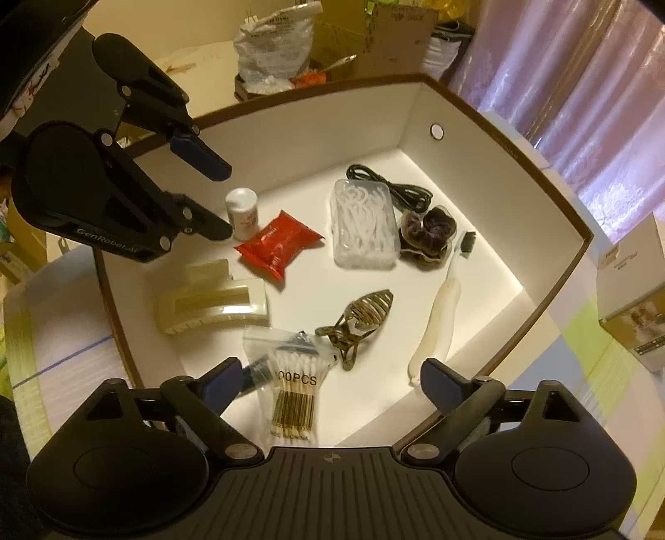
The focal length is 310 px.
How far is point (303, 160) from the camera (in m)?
0.304
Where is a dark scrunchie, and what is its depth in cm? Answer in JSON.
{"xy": [428, 233], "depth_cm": 26.8}
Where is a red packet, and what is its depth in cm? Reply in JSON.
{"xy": [277, 243], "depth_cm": 25.6}
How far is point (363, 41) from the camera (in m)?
0.718
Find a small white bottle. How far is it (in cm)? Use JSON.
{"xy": [241, 212], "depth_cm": 23.7}
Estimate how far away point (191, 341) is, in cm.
22.7
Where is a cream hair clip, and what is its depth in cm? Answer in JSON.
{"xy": [212, 305], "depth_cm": 22.3}
